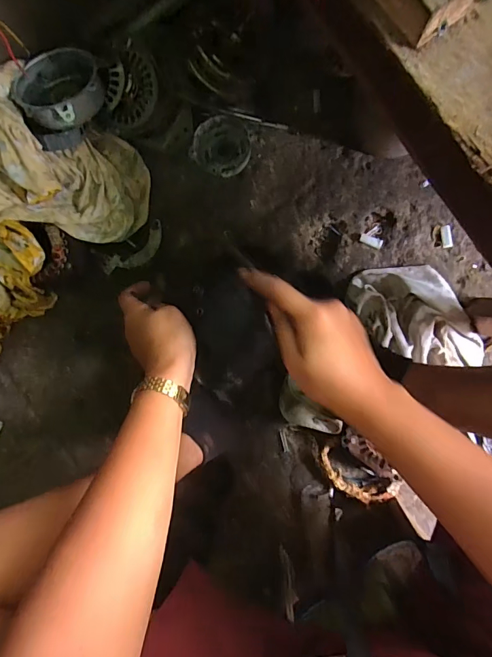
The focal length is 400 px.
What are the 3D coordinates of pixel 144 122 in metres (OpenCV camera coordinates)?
(-0.131, -0.267, 0.523)

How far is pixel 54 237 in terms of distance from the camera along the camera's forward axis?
0.57m

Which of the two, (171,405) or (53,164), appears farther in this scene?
(53,164)

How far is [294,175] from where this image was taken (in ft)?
1.99

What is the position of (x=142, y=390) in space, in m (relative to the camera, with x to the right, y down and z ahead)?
(-0.090, 0.054, 0.350)

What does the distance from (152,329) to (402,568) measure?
37.4 cm

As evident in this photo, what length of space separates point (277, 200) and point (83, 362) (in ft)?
1.32

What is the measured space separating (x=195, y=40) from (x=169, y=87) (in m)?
0.06

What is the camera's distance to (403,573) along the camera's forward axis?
1.444 ft

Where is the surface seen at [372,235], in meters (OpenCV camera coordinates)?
(0.189, -0.139, 0.607)

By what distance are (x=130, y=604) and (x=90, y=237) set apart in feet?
1.57

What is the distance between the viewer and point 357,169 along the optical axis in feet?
1.96

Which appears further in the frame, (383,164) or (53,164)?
(383,164)

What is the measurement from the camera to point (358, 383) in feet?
1.04

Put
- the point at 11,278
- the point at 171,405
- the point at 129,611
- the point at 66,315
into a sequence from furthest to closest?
the point at 66,315, the point at 11,278, the point at 171,405, the point at 129,611

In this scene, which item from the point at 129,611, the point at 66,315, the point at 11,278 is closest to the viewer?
the point at 129,611

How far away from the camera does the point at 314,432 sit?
0.62 meters

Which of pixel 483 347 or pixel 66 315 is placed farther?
pixel 66 315

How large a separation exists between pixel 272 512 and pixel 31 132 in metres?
0.62

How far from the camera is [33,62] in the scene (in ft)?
1.59

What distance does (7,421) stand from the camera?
0.67 meters

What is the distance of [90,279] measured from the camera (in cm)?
64.2

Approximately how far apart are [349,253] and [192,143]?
11.03 inches
